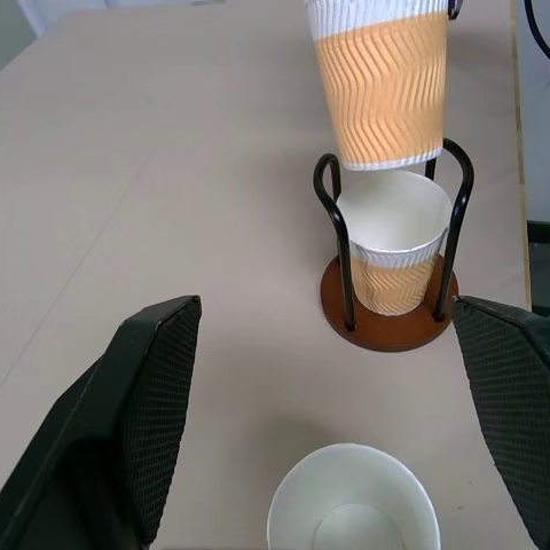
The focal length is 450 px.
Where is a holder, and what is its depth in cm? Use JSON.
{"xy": [367, 329], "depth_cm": 33.8}
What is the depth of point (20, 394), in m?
0.370
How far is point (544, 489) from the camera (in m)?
0.070
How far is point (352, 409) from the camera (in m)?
0.311
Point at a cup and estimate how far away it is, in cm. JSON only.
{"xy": [350, 497], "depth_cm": 26.1}
